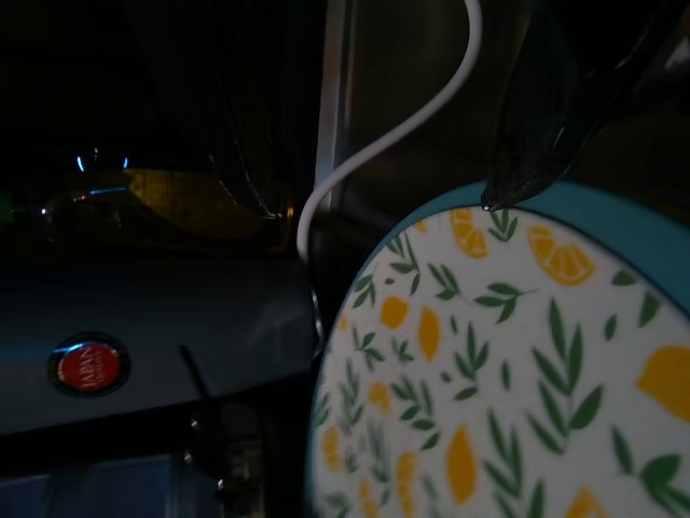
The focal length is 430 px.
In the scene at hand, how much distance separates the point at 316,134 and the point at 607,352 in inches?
12.34

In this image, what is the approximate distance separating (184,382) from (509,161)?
0.918 feet

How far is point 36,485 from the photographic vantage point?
380 mm

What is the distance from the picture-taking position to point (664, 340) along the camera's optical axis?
0.103 metres

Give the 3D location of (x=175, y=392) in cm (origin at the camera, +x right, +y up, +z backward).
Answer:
(-12.1, -8.9, -30.7)

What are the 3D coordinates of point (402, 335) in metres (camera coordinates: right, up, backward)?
(0.026, -0.029, -0.188)

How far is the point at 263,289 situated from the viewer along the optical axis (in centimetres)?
33.7

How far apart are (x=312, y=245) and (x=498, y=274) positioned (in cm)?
23.0

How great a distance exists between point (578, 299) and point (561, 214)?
0.025m

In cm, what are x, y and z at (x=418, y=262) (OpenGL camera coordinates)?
(3.1, 0.2, -17.9)

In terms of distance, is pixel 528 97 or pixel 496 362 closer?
pixel 528 97

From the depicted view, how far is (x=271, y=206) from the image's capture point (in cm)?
9.9

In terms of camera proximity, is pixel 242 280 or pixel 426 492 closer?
pixel 426 492

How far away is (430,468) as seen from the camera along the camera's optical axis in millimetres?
169

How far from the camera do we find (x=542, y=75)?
7.9 cm

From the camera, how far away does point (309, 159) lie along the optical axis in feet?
1.278

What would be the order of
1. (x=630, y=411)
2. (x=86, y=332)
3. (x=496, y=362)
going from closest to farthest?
(x=630, y=411) → (x=496, y=362) → (x=86, y=332)

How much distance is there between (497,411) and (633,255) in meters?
0.065

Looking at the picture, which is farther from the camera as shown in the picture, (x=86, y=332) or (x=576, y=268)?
(x=86, y=332)

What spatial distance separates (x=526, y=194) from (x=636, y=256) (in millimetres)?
35

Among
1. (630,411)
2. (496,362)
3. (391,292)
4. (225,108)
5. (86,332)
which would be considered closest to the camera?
(225,108)

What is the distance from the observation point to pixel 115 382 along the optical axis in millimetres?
288

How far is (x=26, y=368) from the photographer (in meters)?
0.265
